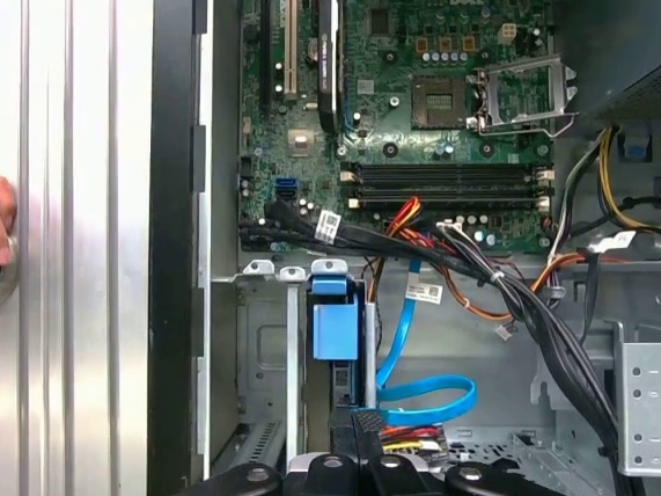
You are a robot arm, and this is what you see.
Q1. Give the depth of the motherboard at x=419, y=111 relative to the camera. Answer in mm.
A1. 365

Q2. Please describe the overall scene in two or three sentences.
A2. The photo looks into an open metal computer case, with a green motherboard in the upper part and an open processor socket bracket on it. Bundles of black, orange, red and yellow cables run across the interior, and a blue plastic part and a looping flat cable are visible below the board. Dark gripper parts appear along the bottom edge, and a ridged, silvery surface stands at the left.

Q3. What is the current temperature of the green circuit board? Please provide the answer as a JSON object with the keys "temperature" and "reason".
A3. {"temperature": null, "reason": "The temperature of the circuit board cannot be determined from a photo."}

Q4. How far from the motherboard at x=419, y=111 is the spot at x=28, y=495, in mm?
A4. 456

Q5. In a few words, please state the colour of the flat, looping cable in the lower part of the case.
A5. Bright blue.

